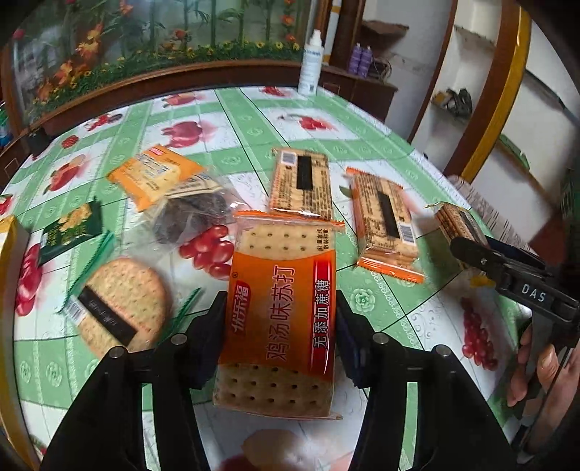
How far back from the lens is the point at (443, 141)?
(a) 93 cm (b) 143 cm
a
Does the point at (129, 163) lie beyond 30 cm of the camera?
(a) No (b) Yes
a
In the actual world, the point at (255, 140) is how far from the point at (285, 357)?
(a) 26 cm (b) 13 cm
a
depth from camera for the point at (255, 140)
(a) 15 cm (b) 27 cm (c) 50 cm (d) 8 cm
b
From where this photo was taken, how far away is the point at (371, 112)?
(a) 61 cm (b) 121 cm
b
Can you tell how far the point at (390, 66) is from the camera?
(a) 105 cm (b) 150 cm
a
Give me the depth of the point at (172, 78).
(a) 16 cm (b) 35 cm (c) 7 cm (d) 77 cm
d
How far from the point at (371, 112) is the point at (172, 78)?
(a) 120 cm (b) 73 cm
a
